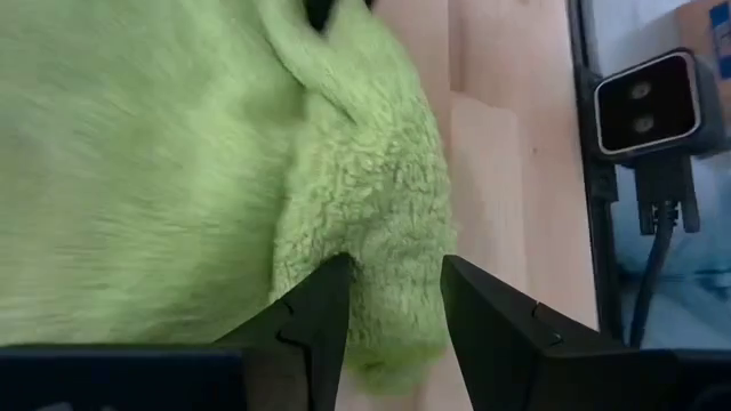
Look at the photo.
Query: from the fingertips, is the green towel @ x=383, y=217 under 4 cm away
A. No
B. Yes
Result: B.
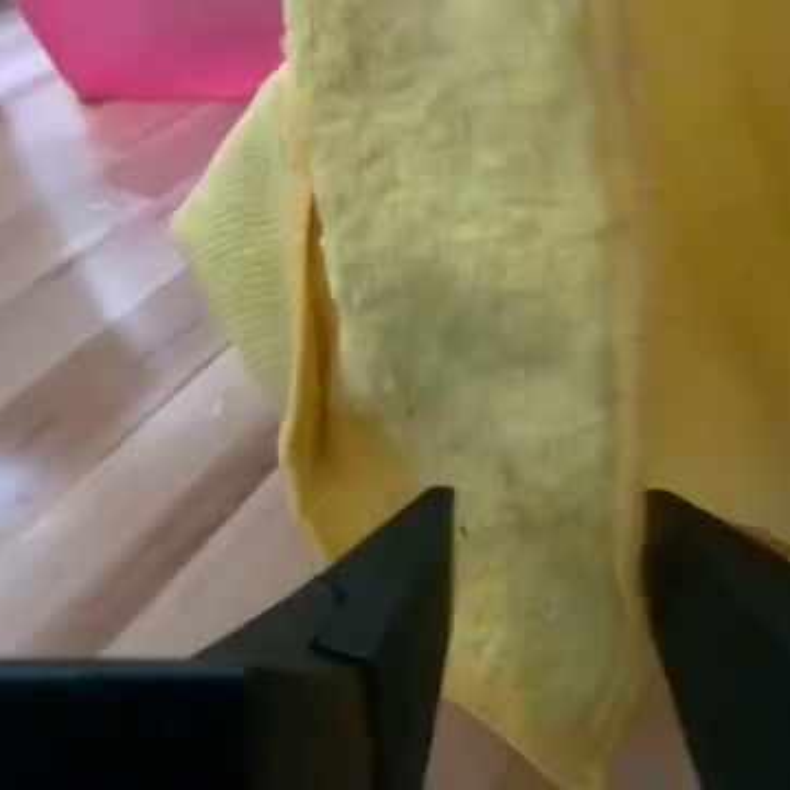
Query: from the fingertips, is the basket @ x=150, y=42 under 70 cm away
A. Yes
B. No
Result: A.
